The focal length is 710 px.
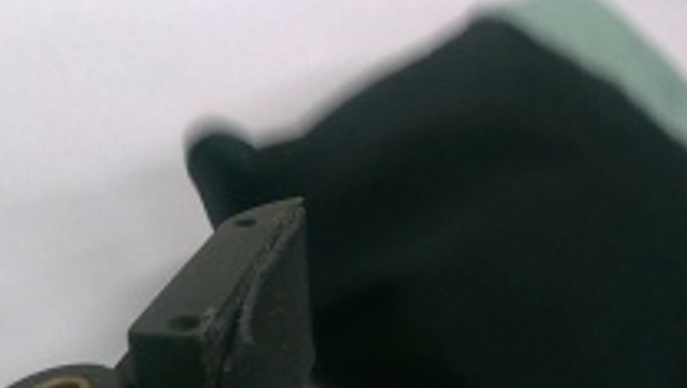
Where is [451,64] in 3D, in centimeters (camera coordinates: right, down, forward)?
(3.6, -4.2, 23.0)

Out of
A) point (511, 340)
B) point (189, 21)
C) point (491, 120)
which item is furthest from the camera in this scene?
point (189, 21)

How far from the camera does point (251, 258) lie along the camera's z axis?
0.281ft

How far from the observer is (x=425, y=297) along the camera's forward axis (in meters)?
0.180

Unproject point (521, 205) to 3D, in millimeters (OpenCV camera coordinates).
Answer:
(51, 3, 200)

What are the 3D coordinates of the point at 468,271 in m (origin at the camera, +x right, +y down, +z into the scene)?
(0.033, 0.020, 0.185)

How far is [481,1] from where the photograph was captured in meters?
0.327

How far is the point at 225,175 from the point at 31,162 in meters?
0.048

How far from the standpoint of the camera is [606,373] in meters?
0.183

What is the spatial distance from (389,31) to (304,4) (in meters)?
0.034

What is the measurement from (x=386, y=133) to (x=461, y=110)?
26 millimetres

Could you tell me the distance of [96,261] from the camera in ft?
0.591

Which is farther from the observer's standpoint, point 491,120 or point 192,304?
point 491,120

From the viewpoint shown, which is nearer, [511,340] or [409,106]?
[511,340]

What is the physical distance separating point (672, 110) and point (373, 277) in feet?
0.720

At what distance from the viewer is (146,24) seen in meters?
0.240

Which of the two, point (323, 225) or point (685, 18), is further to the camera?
point (685, 18)

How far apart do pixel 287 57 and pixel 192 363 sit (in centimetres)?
19.5

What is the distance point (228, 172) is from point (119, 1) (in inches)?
3.42

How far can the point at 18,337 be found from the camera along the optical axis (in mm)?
163

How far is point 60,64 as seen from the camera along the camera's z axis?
0.714 feet

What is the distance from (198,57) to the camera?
23.9cm

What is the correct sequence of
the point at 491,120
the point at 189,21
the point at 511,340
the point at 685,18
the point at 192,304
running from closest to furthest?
the point at 192,304
the point at 511,340
the point at 491,120
the point at 189,21
the point at 685,18
